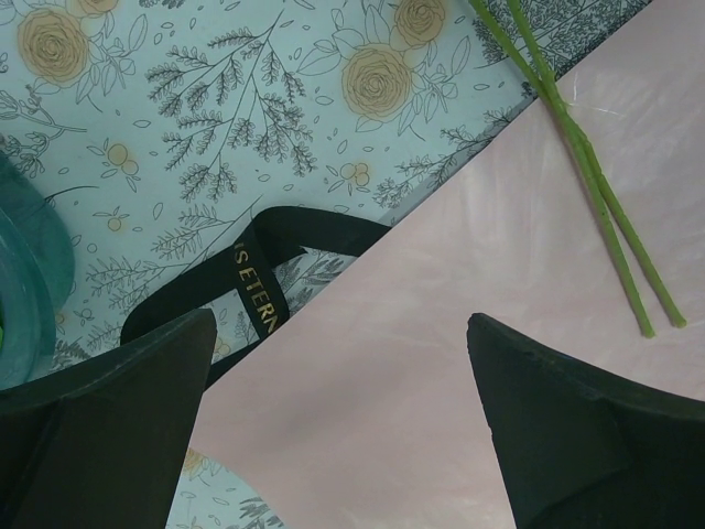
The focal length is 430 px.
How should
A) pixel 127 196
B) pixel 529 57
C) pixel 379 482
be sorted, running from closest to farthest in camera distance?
pixel 529 57 < pixel 127 196 < pixel 379 482

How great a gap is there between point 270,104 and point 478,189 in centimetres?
12.8

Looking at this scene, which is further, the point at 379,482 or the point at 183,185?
the point at 379,482

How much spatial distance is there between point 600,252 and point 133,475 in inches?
10.68

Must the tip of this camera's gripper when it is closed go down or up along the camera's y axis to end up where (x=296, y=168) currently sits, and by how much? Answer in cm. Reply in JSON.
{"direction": "up", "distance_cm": 7.7}

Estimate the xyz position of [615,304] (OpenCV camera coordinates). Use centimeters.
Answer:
(17.4, 2.3, 27.4)

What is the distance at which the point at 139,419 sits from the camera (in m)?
0.096

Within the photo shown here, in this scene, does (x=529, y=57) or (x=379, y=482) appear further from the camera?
(x=379, y=482)

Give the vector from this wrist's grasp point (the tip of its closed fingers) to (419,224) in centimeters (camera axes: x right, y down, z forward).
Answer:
(4.5, -4.4, 10.1)

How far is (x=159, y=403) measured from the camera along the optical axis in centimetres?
10.6

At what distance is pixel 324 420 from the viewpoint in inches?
11.64

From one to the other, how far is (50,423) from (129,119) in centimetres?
22.7

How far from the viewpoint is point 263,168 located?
10.08 inches

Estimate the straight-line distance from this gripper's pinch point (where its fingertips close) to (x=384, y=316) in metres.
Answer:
0.123

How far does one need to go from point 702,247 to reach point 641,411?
267 millimetres

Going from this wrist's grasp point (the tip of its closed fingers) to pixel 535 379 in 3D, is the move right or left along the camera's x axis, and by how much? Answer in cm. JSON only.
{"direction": "right", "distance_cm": 4.5}

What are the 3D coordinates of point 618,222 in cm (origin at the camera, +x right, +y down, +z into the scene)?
(16.6, -2.8, 25.8)

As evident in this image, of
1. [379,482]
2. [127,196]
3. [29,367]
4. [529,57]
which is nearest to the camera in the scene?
[29,367]

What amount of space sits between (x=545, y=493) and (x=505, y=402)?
0.026 meters

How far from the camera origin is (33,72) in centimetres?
24.2

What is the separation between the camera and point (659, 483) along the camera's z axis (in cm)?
6.1

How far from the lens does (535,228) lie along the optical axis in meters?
0.258

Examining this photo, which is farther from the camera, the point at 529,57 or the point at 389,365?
the point at 389,365

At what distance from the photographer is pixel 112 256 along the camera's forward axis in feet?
0.889

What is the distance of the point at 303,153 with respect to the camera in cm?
25.4

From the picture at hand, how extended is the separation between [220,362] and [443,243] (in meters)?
0.165

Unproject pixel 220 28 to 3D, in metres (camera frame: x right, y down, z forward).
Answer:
(-0.068, -0.132, 0.236)
